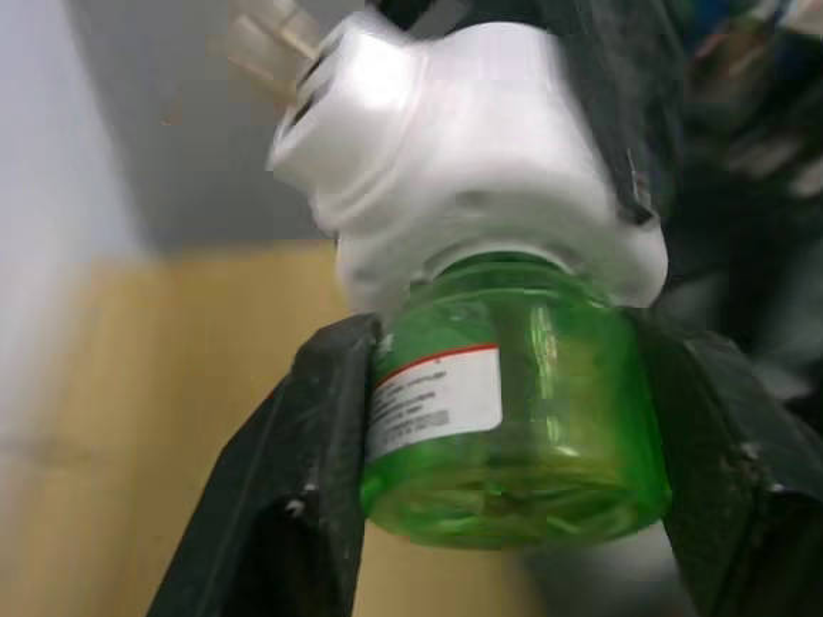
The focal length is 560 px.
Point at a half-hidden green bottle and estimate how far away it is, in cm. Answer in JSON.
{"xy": [514, 433], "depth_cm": 6.5}
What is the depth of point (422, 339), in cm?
7.6
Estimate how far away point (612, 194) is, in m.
0.083
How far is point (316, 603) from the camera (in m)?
0.063
